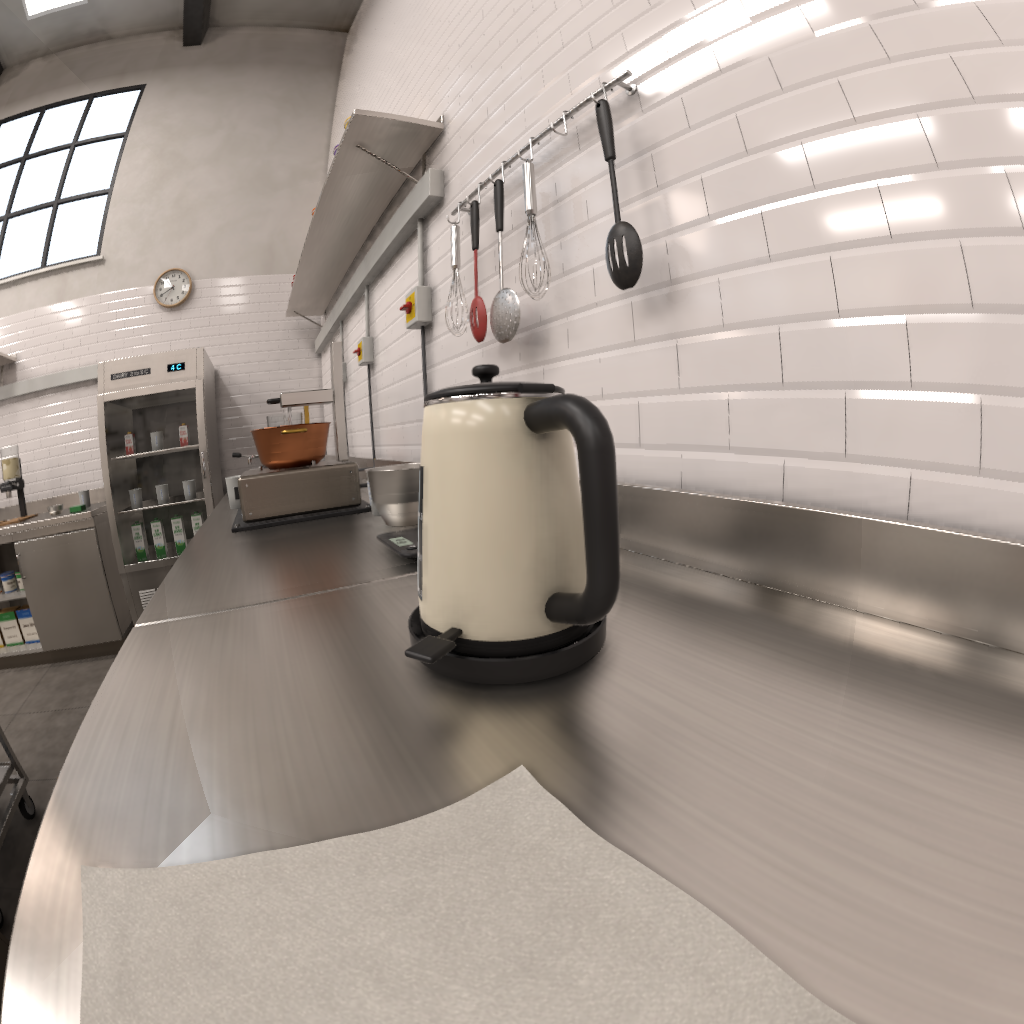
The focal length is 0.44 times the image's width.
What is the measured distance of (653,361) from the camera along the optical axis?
22.40 inches

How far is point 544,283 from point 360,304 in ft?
4.783

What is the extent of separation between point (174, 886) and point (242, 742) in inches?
4.97

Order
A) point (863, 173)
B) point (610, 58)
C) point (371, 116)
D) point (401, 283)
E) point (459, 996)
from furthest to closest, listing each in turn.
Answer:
point (401, 283)
point (371, 116)
point (610, 58)
point (863, 173)
point (459, 996)

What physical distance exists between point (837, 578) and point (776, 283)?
32.7 cm

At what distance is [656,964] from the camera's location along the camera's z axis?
0.319 ft

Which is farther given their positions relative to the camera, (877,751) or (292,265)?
(292,265)

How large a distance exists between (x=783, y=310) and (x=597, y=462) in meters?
0.341

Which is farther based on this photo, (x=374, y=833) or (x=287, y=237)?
(x=287, y=237)

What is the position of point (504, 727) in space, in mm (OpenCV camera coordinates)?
(-5, 140, 266)

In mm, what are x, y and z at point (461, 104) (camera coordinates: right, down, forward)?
(-140, -1130, 865)

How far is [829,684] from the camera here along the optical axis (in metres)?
0.256

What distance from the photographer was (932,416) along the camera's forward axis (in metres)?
0.277

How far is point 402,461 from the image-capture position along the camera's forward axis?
148.2cm

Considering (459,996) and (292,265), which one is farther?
(292,265)

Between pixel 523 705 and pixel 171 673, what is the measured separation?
321mm

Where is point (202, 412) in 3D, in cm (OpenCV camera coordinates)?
(-170.3, -54.8, 200.2)

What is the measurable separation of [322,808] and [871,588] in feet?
1.619

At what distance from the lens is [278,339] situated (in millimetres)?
2747

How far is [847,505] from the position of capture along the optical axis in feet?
1.220

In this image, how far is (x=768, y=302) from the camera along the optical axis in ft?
1.332

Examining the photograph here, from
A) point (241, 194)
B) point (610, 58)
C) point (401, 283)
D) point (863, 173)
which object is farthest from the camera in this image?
point (241, 194)

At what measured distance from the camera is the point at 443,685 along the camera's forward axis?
0.319m
